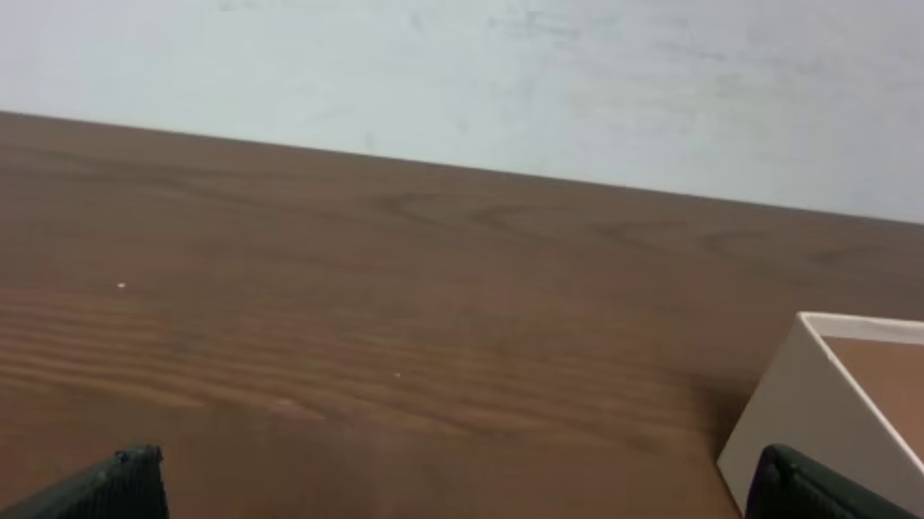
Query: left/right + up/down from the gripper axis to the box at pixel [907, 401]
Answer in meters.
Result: right: 0.23; down: 0.12
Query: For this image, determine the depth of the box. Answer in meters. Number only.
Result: 0.30
